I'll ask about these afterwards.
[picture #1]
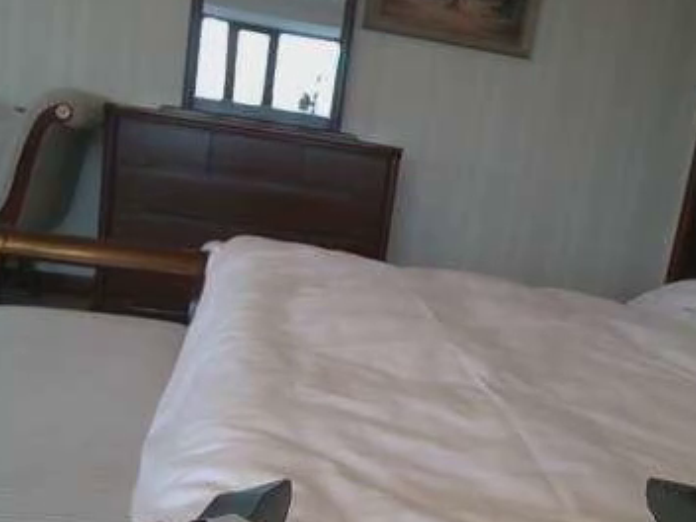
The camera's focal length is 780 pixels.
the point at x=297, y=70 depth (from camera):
3.6 meters
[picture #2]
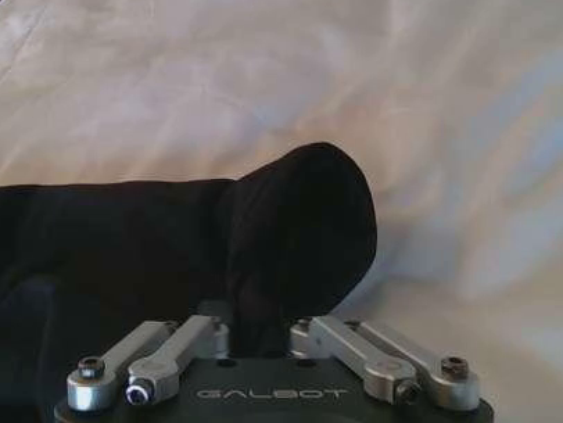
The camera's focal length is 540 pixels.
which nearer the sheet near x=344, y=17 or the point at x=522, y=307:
the point at x=522, y=307
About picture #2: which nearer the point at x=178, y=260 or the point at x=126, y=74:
the point at x=178, y=260
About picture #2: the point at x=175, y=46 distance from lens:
0.4 meters
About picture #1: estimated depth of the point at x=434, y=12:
3.6 meters
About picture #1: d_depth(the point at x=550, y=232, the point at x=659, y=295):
1.9 meters
